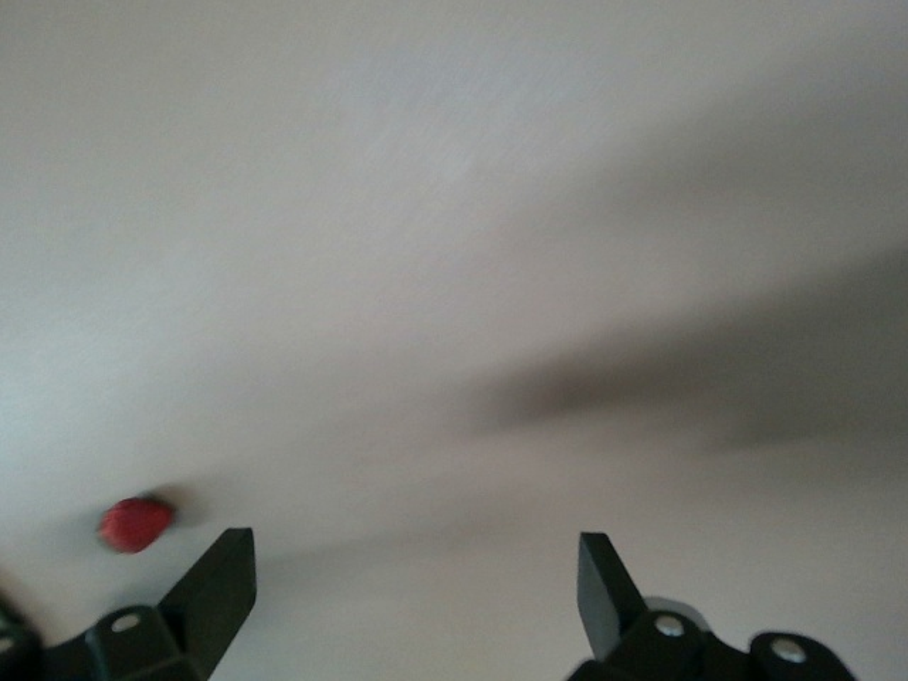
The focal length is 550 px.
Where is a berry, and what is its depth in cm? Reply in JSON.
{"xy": [135, 524], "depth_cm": 32.1}
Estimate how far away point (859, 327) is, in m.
0.19
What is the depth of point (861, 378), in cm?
19.7
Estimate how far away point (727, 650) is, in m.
0.10
